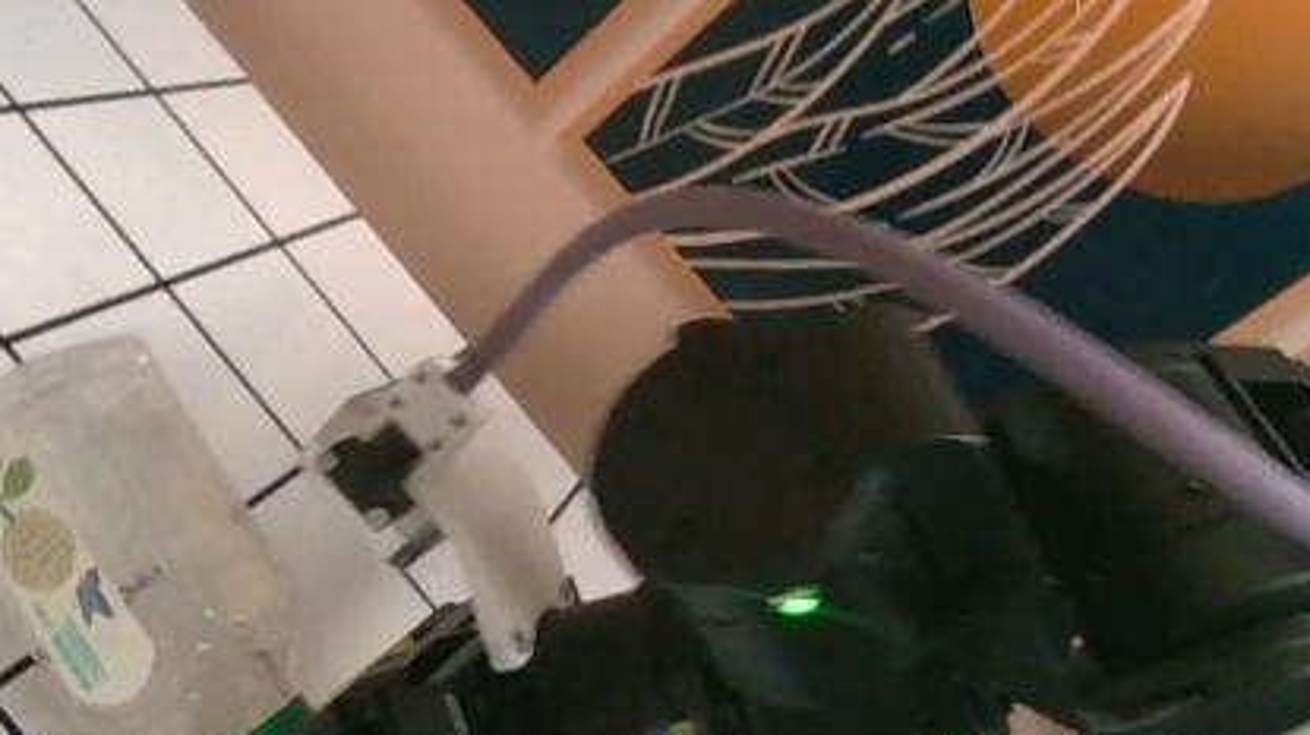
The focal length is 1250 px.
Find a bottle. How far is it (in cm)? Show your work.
Location: (131, 556)
Edge pixels: (56, 682), (275, 564)
Size in pixels = √((275 − 56)² + (682 − 564)²) = 249 px
Actual size ≈ 6.8 cm
Distance = focal length × actual size / size in pixels = 1250 × 6.8 / 249 = 34.1 cm
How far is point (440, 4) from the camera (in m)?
0.74
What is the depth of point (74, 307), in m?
0.49
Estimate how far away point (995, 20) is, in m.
0.65
